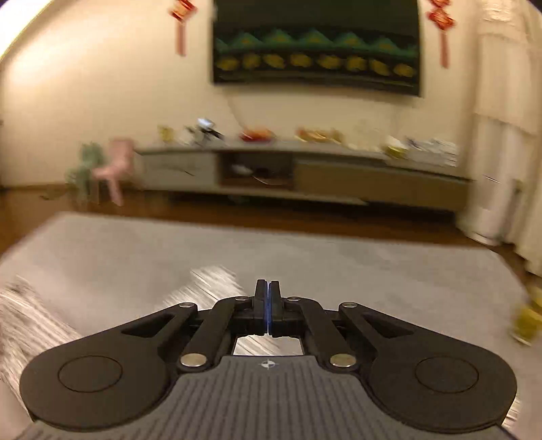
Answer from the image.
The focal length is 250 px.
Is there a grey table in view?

Yep

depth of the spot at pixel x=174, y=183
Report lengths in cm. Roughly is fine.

154 centimeters

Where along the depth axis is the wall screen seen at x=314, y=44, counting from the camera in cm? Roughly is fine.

117 centimeters

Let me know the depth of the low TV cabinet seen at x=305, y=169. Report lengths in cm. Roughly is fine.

132 centimeters

